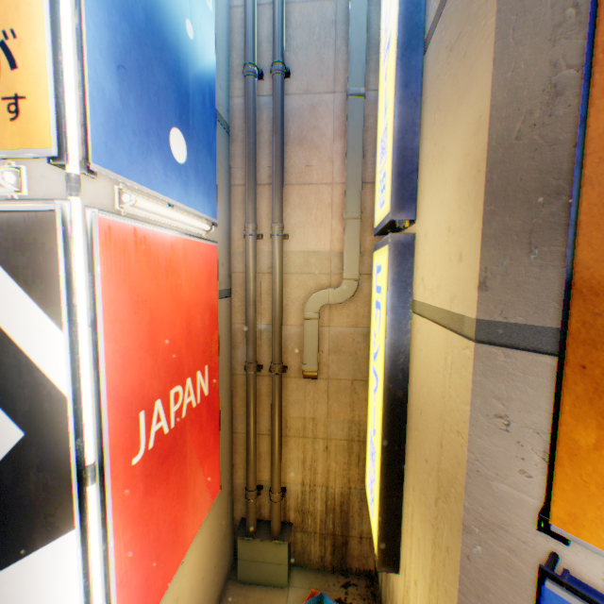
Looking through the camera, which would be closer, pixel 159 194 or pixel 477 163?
pixel 477 163

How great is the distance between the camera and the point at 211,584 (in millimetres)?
5254

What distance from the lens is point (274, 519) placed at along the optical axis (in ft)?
19.3

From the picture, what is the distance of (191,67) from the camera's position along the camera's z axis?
3.96m

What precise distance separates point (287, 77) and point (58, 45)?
4.32 m

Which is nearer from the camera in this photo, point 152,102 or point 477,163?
point 477,163

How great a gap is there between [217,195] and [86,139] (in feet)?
8.89

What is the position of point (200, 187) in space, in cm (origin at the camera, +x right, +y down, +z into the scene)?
(-145, -164, 432)

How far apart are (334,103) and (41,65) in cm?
455

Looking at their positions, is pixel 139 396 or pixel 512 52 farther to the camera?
pixel 139 396

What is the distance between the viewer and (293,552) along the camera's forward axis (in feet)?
20.7

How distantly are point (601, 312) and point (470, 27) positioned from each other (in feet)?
7.48

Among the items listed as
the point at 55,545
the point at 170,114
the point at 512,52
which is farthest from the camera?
the point at 170,114

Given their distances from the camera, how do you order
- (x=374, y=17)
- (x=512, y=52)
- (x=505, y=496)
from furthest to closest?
1. (x=374, y=17)
2. (x=505, y=496)
3. (x=512, y=52)

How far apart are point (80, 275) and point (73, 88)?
1347 mm

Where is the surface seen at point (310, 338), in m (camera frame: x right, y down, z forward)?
(0.17, 0.69, 5.75)

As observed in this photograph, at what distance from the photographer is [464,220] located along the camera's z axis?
7.55 ft

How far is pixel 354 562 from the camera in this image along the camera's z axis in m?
6.18

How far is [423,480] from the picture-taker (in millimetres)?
3178

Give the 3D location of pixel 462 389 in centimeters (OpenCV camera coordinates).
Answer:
(121, 66, 227)

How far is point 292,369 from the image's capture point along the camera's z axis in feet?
19.5

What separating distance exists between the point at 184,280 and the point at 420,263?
2923 millimetres

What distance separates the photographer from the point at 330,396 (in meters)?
5.92
